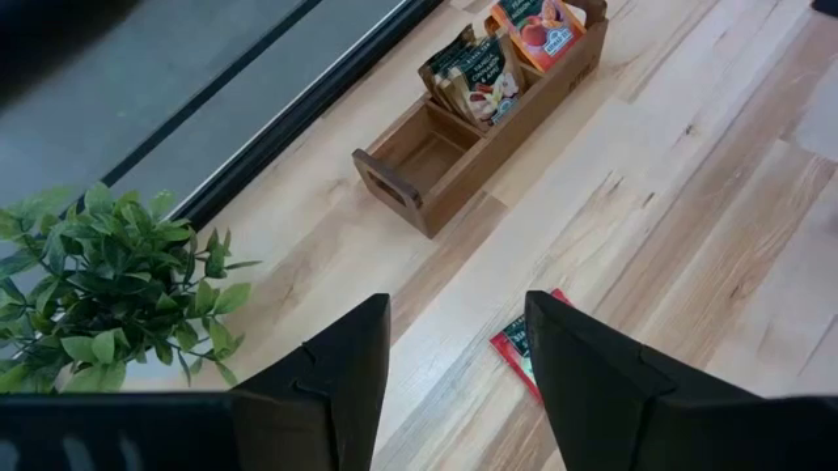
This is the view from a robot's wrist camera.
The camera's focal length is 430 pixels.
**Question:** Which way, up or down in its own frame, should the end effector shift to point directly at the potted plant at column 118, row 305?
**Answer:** down

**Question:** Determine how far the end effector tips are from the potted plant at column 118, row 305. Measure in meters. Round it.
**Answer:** 0.26

